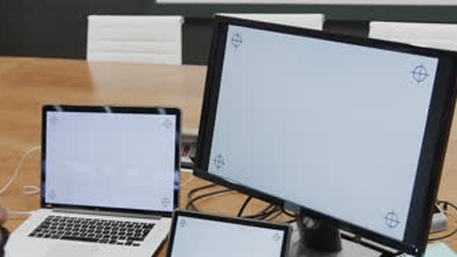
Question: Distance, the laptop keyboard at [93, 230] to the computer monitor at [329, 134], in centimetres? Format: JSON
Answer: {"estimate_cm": 59}

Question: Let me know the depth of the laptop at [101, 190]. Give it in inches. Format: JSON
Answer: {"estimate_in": 80}

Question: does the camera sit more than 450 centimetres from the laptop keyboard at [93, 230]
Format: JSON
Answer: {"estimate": false}

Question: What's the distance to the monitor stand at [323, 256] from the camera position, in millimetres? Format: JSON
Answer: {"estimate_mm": 1860}

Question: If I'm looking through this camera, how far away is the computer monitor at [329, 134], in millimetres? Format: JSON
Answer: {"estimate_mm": 1722}

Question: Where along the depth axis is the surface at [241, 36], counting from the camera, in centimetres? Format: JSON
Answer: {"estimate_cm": 182}

